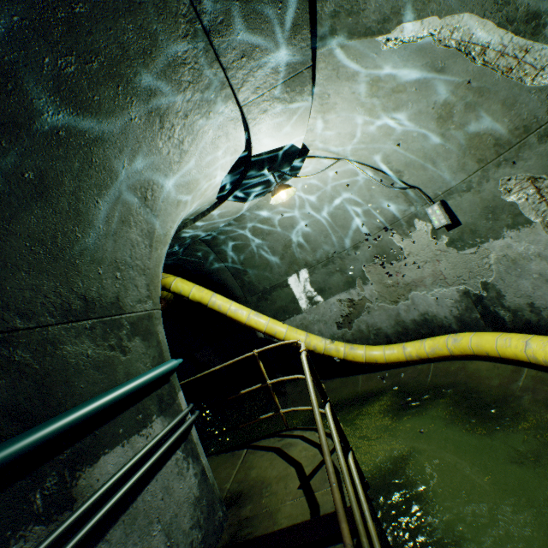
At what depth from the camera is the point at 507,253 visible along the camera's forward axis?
389cm

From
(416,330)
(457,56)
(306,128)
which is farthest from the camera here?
(416,330)

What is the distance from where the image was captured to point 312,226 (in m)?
6.39

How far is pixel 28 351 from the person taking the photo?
5.42 feet

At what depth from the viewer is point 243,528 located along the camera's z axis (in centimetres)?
254

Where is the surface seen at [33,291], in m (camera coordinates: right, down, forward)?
(-1.53, 0.11, 1.74)

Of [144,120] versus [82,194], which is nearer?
[82,194]

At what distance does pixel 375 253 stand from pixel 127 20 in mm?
5485

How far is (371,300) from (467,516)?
4114mm

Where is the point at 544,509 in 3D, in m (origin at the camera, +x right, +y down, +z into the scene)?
(2.49, 2.18, 2.53)

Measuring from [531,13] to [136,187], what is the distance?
11.3 feet

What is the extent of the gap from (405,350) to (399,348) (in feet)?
0.46

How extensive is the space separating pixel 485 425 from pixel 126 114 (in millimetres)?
5345

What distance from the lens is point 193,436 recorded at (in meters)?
2.81

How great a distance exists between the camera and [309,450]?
3.29m

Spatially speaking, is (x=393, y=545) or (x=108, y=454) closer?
(x=108, y=454)

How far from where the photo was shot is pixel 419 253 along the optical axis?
5.31 meters

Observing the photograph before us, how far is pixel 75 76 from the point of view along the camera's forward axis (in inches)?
66.6

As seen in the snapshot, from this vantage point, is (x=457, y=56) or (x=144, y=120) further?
(x=457, y=56)

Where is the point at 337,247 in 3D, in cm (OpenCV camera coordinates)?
(152, -62, 652)

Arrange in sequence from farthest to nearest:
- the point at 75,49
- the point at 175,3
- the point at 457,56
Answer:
the point at 457,56 → the point at 175,3 → the point at 75,49

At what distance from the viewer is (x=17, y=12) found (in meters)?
1.34

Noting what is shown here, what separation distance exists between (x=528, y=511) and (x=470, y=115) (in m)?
4.09
